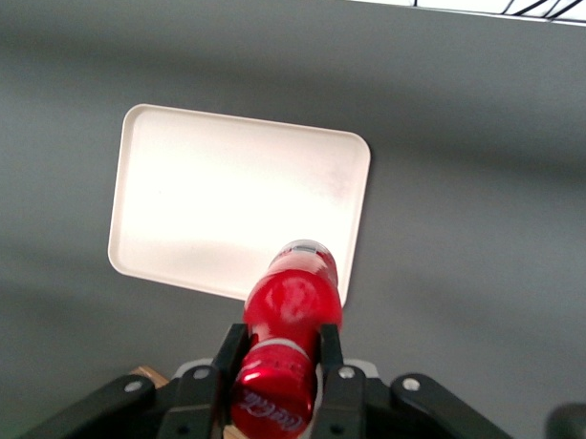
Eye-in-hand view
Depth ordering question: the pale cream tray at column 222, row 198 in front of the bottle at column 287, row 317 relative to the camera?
no
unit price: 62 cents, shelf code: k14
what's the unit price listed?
62 cents
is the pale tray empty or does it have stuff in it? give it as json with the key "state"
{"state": "empty"}
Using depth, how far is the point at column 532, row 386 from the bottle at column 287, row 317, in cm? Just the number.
51.9
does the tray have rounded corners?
yes, it does
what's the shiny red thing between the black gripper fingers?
a red bottle
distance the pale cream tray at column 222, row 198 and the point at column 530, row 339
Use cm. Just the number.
47.6
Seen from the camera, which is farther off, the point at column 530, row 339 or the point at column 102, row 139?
point at column 102, row 139
